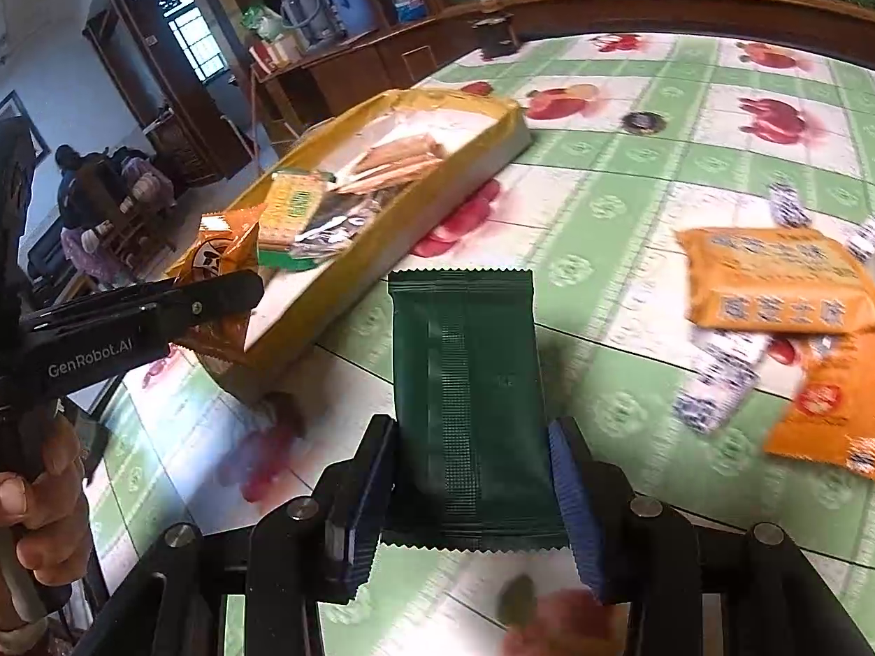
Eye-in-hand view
1. Edge to edge, how wide is the dark green sachet? Measure in m.
0.042
